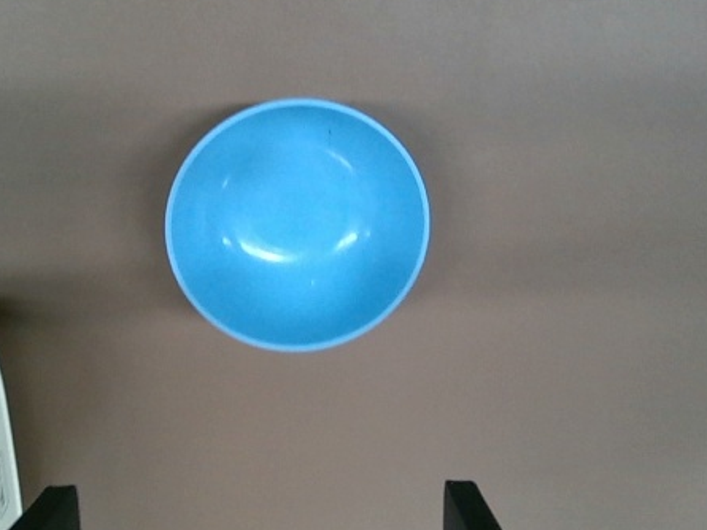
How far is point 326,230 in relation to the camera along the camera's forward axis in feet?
1.164

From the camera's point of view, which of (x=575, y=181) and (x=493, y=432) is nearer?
(x=575, y=181)

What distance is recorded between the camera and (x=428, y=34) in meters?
0.342

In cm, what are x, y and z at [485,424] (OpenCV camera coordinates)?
(9.3, 11.3, 44.5)

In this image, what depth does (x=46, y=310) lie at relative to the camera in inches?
14.20

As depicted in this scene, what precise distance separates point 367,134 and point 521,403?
0.238 m

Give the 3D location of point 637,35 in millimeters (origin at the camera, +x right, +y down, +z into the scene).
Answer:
(162, -131, 363)

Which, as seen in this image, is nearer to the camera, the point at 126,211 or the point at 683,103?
the point at 126,211

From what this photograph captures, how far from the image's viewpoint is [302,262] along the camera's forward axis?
1.175ft

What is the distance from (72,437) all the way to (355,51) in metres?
0.303

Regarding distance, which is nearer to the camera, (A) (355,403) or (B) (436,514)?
(A) (355,403)

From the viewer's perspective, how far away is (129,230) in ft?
1.156

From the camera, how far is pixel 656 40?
365 millimetres

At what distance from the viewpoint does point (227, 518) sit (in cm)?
43.9

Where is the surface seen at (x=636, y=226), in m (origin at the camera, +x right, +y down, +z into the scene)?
(0.180, -0.025, 0.407)

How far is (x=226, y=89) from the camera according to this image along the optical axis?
33.4cm

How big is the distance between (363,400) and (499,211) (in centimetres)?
15.4

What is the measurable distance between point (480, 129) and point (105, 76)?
0.213 metres

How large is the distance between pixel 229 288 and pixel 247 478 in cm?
16.6

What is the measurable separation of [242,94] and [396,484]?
0.964ft

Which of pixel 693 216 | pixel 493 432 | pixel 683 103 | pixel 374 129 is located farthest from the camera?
pixel 493 432

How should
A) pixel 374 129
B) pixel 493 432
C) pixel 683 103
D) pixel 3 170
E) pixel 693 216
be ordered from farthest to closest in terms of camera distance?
pixel 493 432
pixel 693 216
pixel 683 103
pixel 3 170
pixel 374 129

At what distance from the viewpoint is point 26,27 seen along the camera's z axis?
0.999ft
